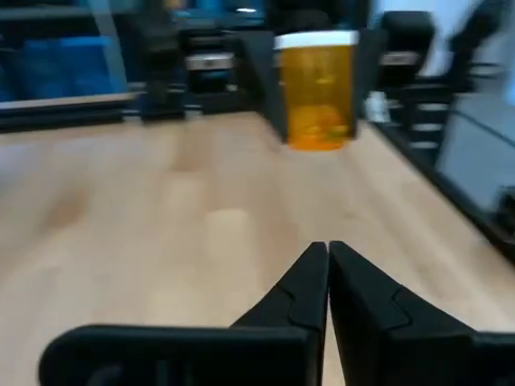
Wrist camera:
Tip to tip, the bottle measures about 2.6 inches.
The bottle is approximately 1.7 inches in width.
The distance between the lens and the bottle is 7.9 inches.
